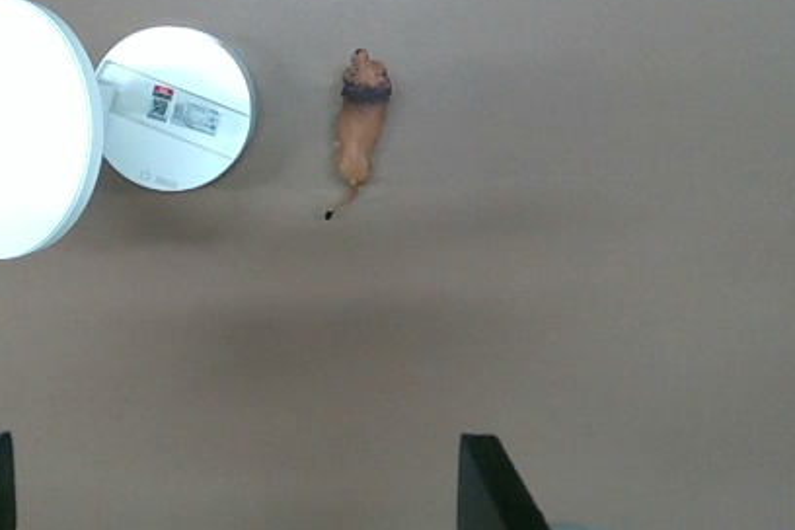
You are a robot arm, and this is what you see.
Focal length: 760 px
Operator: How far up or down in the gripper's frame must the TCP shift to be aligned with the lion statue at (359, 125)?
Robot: 0.059 m up
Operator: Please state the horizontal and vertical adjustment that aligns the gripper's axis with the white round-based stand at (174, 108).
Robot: 0.070 m to the left; 0.070 m up
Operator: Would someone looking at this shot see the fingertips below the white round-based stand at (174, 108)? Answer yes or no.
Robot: Yes
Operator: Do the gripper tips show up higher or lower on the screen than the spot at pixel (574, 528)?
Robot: Higher
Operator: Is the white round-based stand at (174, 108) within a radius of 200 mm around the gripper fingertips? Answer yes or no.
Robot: No
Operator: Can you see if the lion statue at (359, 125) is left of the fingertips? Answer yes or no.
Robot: No
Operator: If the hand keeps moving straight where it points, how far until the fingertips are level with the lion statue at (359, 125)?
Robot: 0.347 m
